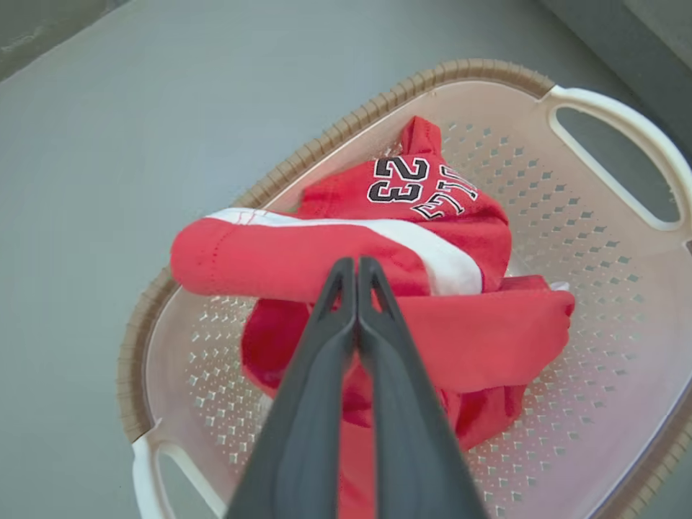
Compare the point at column 653, row 342 with the point at column 15, row 176: which one is closer to the camera?
the point at column 653, row 342

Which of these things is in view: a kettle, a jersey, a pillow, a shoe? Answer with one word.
Jersey

Depth reading at the point at column 103, row 404?
11.5 in

From where this photo was taken, how far away is the point at column 68, row 356?
11.7 in

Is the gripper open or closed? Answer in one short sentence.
The gripper is closed, with its finger tips together.

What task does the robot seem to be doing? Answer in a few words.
Handling clothes in a laundry basket

In this picture, how far from the camera is the basket seen at column 610, row 289?
9.5 in

